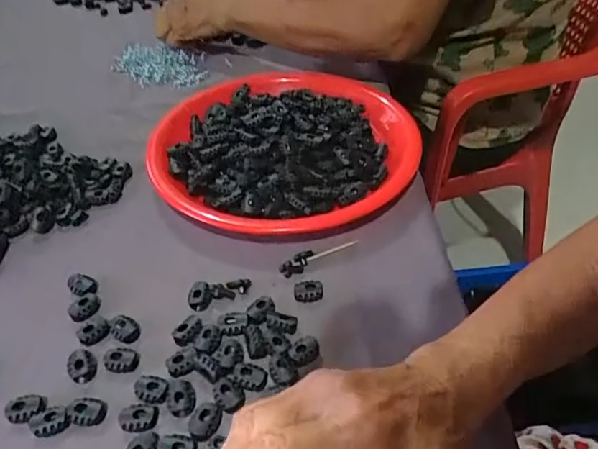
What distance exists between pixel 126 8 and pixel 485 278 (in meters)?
0.67

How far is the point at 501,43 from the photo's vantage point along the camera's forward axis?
0.63m

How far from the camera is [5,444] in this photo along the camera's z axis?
1.029 ft

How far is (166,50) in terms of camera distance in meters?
0.67

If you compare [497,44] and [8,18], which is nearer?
[497,44]

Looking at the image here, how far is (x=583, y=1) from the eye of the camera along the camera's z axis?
0.72 metres

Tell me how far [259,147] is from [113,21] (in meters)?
0.45

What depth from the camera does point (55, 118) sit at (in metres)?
0.57

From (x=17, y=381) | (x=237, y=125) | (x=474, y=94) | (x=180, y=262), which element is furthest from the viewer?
(x=474, y=94)

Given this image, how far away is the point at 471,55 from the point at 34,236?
531mm

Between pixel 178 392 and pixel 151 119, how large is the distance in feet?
1.08

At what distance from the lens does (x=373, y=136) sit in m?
0.52

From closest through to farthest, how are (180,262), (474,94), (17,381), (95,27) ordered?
(17,381)
(180,262)
(474,94)
(95,27)

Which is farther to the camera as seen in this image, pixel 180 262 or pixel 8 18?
pixel 8 18

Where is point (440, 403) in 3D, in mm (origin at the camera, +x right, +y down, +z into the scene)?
(68, 85, 246)

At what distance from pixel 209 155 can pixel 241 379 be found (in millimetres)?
224

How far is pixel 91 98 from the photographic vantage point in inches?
23.95

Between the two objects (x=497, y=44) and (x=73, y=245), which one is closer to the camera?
(x=73, y=245)

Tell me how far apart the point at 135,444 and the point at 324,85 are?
1.369 feet

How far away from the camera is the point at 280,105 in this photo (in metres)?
0.52

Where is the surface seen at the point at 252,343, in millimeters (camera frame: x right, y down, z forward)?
(-31, 81, 350)

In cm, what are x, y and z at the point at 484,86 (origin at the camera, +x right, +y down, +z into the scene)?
(21.9, -16.3, 61.0)

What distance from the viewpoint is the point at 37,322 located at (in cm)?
38.1
